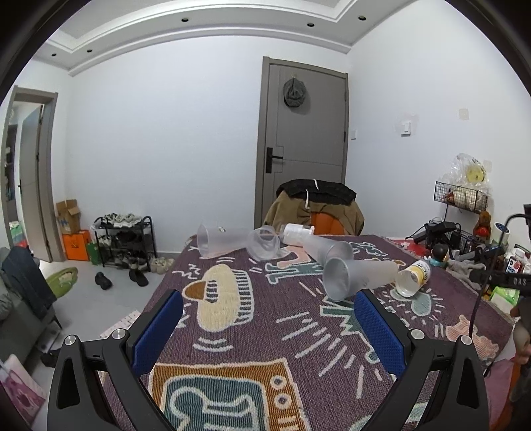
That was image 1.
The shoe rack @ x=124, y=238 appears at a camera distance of 157.3 centimetres.
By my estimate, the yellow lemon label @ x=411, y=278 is 35.0 centimetres from the camera.
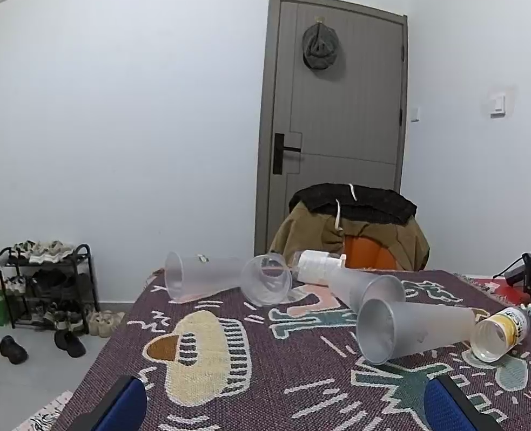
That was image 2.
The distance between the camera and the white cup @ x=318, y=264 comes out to 62.6 centimetres.
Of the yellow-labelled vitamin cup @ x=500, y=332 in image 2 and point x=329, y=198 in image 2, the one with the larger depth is point x=329, y=198 in image 2.
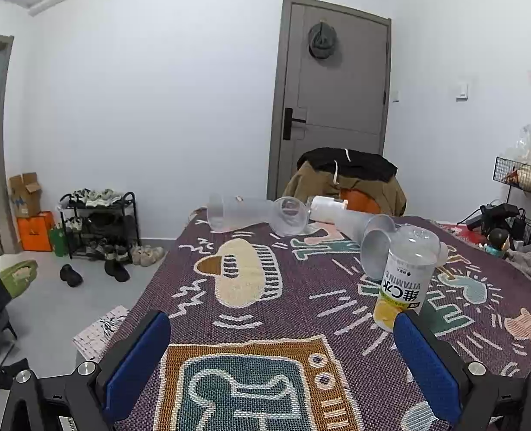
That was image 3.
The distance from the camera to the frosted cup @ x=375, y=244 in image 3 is 42.0 centimetres.
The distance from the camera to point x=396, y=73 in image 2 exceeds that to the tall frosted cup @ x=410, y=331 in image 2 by 147.9 centimetres.
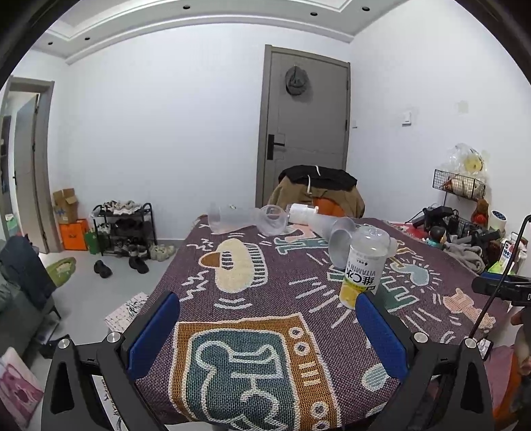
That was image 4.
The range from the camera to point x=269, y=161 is 185.1 centimetres.
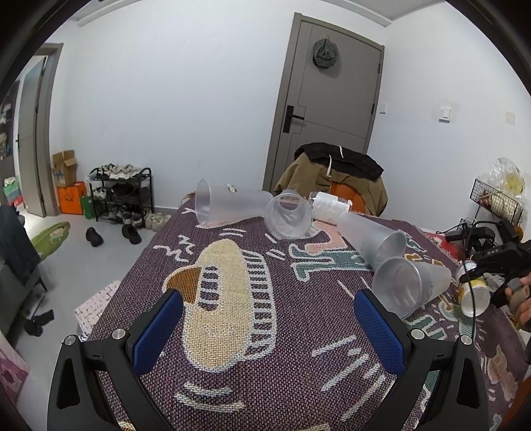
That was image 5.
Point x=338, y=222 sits 43.1 centimetres from the camera.
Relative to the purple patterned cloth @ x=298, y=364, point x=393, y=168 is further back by 108.5 centimetres.
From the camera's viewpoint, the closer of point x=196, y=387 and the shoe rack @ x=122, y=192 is point x=196, y=387.
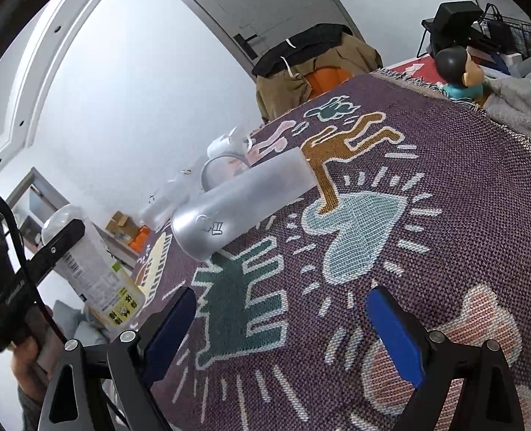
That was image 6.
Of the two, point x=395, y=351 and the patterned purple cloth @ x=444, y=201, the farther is the patterned purple cloth @ x=444, y=201.
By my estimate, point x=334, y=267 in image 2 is 61.5 centimetres from the camera.
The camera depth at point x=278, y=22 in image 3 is 154.5 centimetres.
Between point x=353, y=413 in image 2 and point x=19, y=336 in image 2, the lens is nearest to point x=353, y=413 in image 2.
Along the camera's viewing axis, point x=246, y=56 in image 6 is 133.4 centimetres out.
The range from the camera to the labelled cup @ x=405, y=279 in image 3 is 26.1 centimetres.
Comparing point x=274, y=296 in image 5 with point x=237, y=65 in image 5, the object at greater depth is point x=237, y=65 in image 5.
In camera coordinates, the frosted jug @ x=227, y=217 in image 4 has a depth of 56.8 centimetres.
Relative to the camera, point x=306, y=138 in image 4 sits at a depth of 182.7 centimetres.
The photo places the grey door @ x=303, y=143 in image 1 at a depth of 173.2 centimetres.
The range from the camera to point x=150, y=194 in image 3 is 187.9 centimetres.
